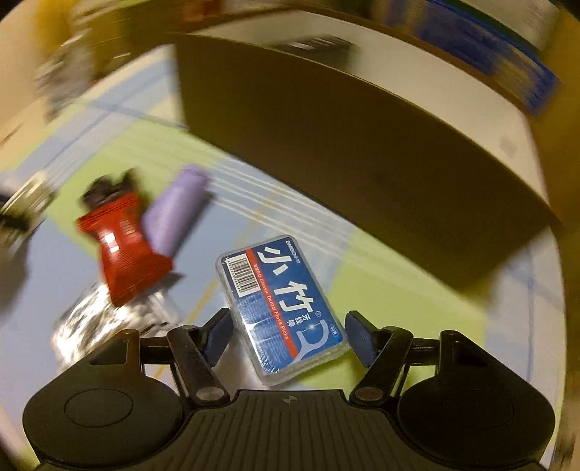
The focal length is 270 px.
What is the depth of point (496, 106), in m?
0.236
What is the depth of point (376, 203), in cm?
18.9
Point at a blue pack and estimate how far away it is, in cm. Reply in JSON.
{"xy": [285, 319], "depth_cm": 12.7}
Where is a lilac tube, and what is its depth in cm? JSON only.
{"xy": [168, 220], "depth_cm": 17.5}
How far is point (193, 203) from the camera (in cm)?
19.3
